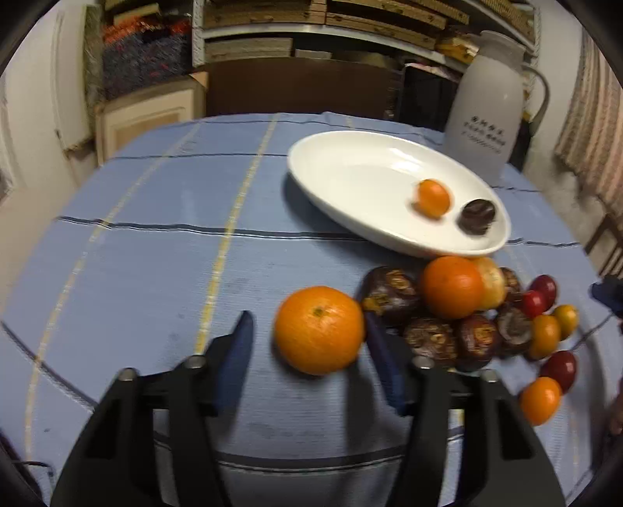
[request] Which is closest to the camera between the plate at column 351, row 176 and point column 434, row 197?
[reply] point column 434, row 197
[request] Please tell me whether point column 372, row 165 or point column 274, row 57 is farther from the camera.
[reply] point column 274, row 57
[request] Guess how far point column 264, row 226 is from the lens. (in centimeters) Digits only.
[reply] 20.5
